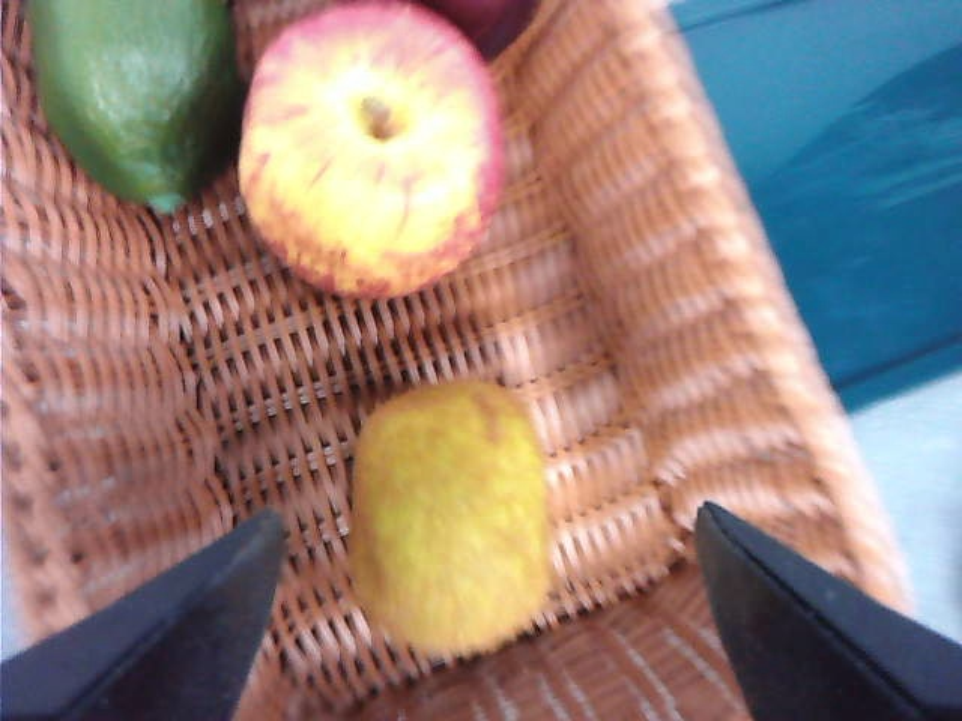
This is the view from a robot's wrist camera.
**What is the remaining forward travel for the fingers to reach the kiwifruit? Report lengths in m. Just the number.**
0.035

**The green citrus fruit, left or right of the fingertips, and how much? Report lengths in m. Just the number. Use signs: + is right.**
-0.096

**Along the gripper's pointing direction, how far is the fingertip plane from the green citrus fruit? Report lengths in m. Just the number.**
0.088

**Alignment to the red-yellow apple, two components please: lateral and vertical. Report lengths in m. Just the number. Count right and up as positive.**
[-0.029, 0.063]

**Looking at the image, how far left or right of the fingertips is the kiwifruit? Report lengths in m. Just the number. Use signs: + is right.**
-0.011

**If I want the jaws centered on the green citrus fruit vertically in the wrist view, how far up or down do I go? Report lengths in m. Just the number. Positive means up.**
0.074

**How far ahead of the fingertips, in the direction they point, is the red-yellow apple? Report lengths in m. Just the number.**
0.067

